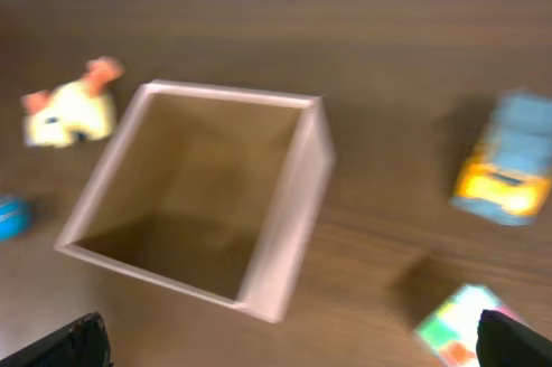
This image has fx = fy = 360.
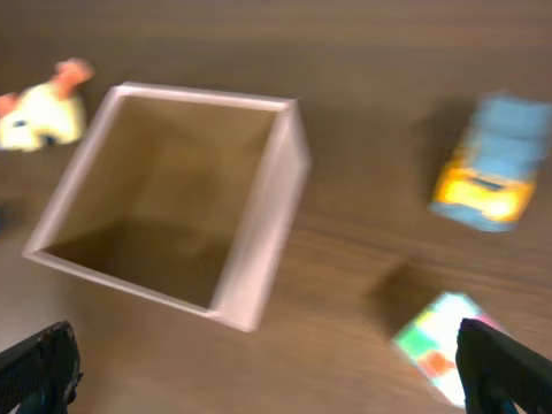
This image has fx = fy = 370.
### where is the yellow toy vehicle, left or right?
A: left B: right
B

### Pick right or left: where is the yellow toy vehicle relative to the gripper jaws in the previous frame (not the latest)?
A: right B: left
A

